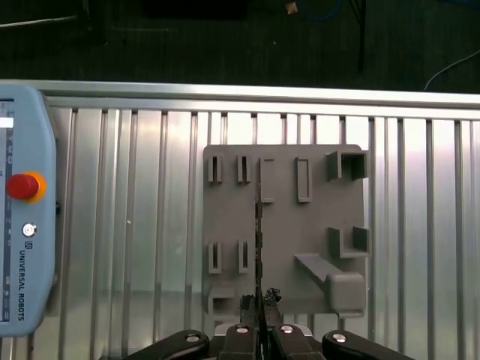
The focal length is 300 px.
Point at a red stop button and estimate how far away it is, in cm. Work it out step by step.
Pixel: (22, 185)
Endpoints: (22, 174), (22, 199)
Size in pixels = 199 - 174 = 25 px
Actual size ≈ 2.8 cm
Distance = focal length · actual size / size in pixels = 300 · 2.8 / 25 = 33.6 cm
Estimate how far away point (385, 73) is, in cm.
122.9
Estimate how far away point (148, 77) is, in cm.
119.9
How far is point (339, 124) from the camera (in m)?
0.397
